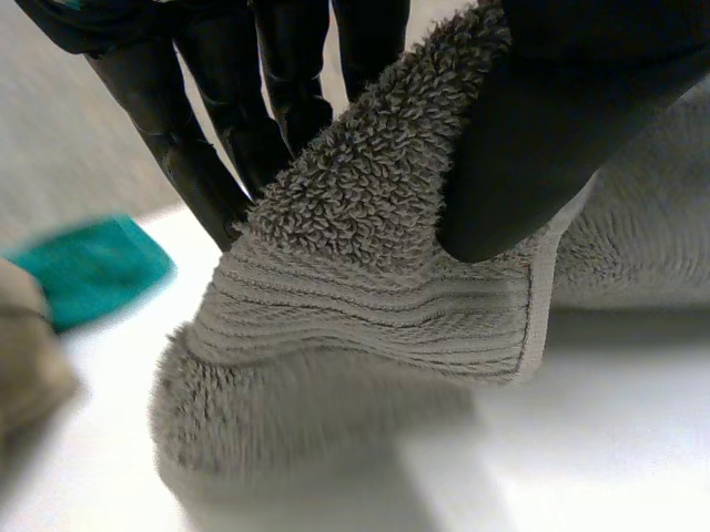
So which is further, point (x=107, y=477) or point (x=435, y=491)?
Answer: Point (x=107, y=477)
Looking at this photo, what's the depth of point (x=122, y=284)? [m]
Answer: Around 0.371 meters
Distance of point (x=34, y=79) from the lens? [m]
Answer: Around 0.515 meters
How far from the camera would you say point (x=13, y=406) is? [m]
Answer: Around 0.242 meters
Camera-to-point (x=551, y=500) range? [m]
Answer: Around 0.155 meters
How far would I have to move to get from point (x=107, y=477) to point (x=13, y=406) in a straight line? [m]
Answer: Around 0.079 meters
